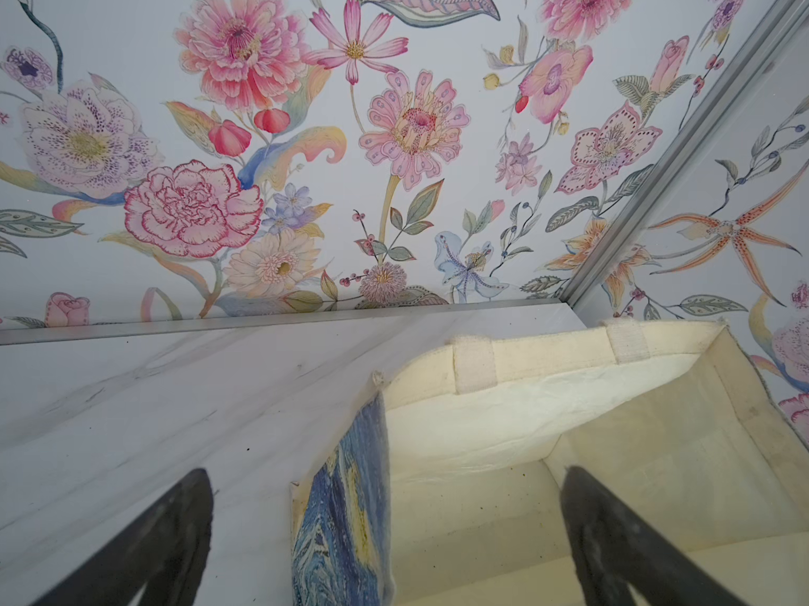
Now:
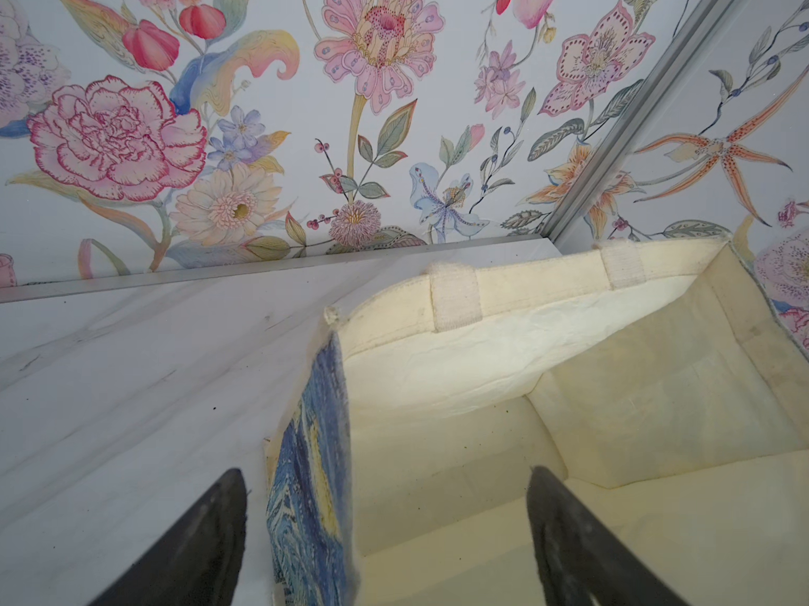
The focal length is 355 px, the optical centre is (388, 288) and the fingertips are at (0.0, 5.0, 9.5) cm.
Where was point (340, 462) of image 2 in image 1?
[381, 495]
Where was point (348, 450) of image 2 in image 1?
[388, 486]
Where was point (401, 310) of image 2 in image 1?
[428, 374]
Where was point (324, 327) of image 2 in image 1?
[372, 387]
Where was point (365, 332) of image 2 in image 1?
[399, 392]
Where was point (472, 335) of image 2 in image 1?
[488, 399]
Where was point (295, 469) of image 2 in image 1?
[329, 508]
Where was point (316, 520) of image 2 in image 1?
[349, 553]
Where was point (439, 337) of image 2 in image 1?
[459, 398]
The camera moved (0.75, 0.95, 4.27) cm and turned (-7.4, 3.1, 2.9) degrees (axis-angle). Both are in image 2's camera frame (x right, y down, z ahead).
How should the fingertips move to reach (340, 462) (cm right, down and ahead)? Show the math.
Match in image 1: (381, 495)
Lens distortion: small
Corrected for the turn = (381, 495) rotated by (7.4, -3.1, -2.9) degrees = (372, 438)
Parallax in x = 372 − 340 = 32 px
Pixels from centre = 372 − 388 = -16 px
Depth = (focal length × move right − pixels from centre × move ahead) / parallax = (355 × 0.75 − (-16) × 4.27) / 32 = (266.25 − (-68.32)) / 32 = 334.57 / 32 = 10.5 cm
Right of the camera ≈ -1.4 cm
Down from the camera ≈ 4.8 cm
Offset = (right, down, depth) − fingertips = (-1.4, 4.8, 10.5) − (0.0, 5.0, 9.5) = (-1.4, -0.2, 1.0) cm
Between the fingers? maybe
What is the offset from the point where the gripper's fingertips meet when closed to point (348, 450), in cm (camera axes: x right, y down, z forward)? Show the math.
Match in image 1: (388, 486)
Lens distortion: small
Corrected for the turn = (388, 486) rotated by (7.4, -3.1, -2.9) degrees = (378, 430)
Parallax in x = 378 − 348 = 30 px
Pixels from centre = 378 − 388 = -10 px
Depth = (focal length × move right − pixels from centre × move ahead) / parallax = (355 × 0.75 − (-10) × 4.27) / 30 = (266.25 − (-42.7)) / 30 = 308.95 / 30 = 10.3 cm
Right of the camera ≈ -1.2 cm
Down from the camera ≈ 4.4 cm
Offset = (right, down, depth) − fingertips = (-1.2, 4.4, 10.3) − (0.0, 5.0, 9.5) = (-1.2, -0.6, 0.8) cm
Between the fingers? maybe
